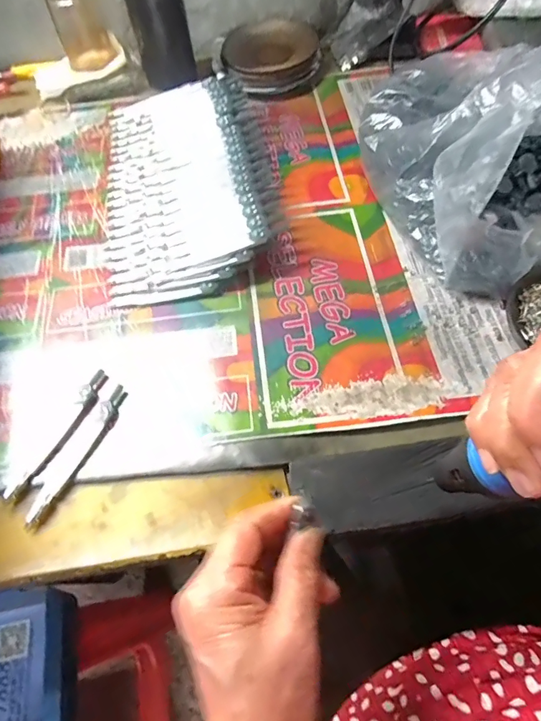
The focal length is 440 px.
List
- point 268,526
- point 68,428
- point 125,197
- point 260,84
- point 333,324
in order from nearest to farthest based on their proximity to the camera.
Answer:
point 268,526, point 68,428, point 333,324, point 125,197, point 260,84

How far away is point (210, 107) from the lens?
466mm

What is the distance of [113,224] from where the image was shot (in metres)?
0.430

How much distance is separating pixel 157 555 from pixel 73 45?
597 mm

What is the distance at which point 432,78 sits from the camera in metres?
0.451

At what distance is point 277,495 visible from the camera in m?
0.296

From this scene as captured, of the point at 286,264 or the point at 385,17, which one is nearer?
the point at 286,264

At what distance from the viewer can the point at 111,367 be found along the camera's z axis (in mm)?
357

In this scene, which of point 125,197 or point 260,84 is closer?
point 125,197

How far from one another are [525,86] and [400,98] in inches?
5.94

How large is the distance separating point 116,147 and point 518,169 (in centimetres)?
42.1

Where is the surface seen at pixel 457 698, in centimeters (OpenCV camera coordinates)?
(11.9, 21.6, 27.8)

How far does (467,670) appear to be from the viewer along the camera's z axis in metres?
0.295

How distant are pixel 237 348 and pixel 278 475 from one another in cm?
10.9

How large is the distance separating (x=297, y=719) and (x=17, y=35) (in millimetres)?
754

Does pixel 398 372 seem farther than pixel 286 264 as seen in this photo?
No

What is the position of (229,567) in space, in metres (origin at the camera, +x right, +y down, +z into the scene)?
(-0.020, 0.100, 0.210)

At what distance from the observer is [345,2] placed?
53.5 cm

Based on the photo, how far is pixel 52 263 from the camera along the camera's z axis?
1.352ft

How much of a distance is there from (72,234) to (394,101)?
0.350 metres

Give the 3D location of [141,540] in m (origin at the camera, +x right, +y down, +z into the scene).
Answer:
(-0.084, 0.118, 0.285)

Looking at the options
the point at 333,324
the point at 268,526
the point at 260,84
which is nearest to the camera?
the point at 268,526

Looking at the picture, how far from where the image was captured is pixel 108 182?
18.28 inches
